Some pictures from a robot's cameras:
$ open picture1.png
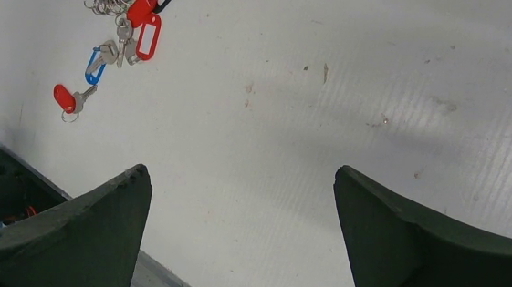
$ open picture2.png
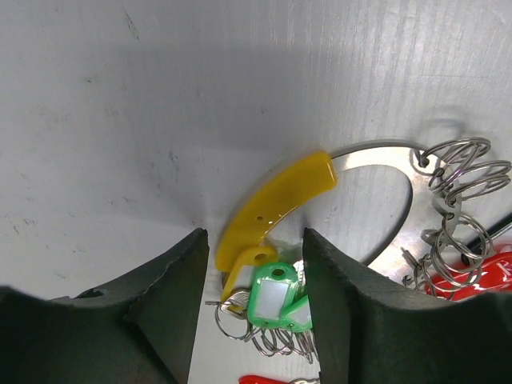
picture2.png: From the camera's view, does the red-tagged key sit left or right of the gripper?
right

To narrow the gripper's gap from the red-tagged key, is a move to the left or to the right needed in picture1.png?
left

